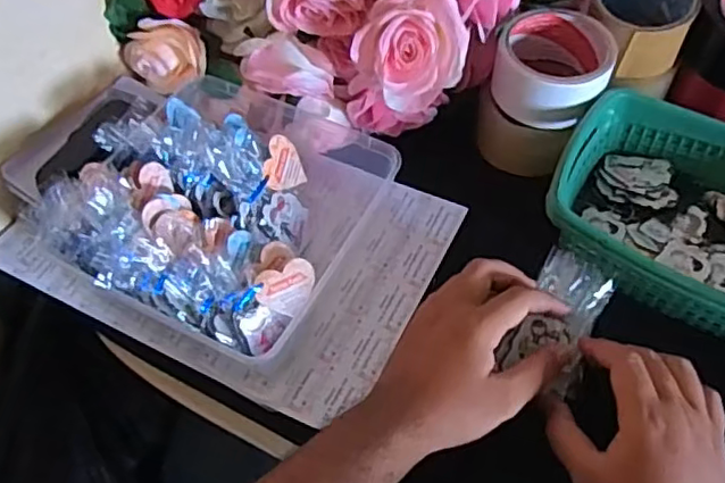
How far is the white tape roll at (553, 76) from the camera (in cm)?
54.5
